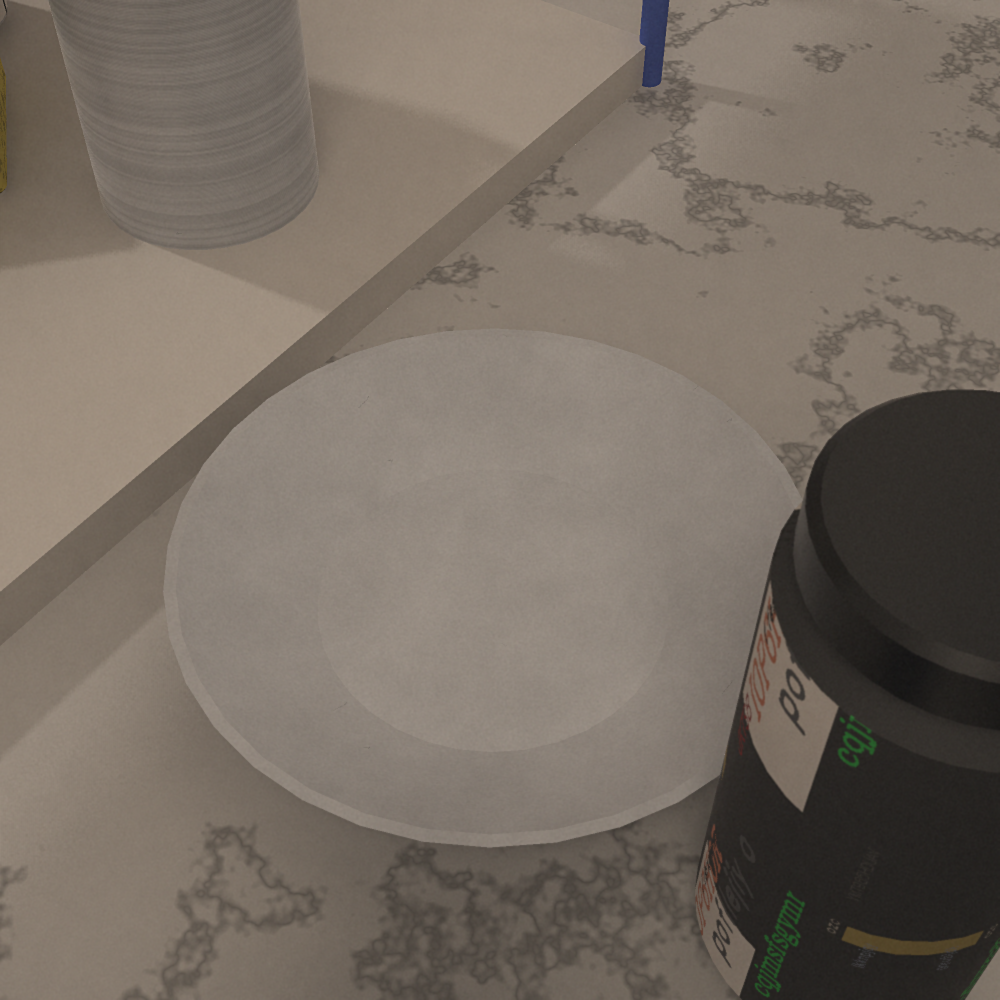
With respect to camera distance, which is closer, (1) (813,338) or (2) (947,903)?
(2) (947,903)

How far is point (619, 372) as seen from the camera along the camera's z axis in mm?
388

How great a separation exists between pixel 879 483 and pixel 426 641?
6.55 inches

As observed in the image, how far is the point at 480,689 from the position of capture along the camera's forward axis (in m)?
0.341

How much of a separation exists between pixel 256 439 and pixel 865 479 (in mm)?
203

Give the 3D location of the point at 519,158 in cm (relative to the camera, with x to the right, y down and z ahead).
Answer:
(0.7, -11.5, 46.8)

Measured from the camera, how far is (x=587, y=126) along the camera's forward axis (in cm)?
50.0

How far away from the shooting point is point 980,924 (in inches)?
9.41

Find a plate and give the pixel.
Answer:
[479,585]

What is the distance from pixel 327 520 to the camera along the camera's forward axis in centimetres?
37.3

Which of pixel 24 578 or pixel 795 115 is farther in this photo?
pixel 795 115

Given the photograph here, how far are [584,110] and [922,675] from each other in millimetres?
343

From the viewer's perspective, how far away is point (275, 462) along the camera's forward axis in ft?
1.218

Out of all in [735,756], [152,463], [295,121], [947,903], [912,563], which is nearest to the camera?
[912,563]

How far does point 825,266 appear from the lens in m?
0.453

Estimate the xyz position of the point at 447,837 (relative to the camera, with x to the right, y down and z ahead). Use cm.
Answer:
(-1.1, 7.1, 29.2)

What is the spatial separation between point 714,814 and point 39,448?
0.690 ft

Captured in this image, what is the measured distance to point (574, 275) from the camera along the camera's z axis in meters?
0.450
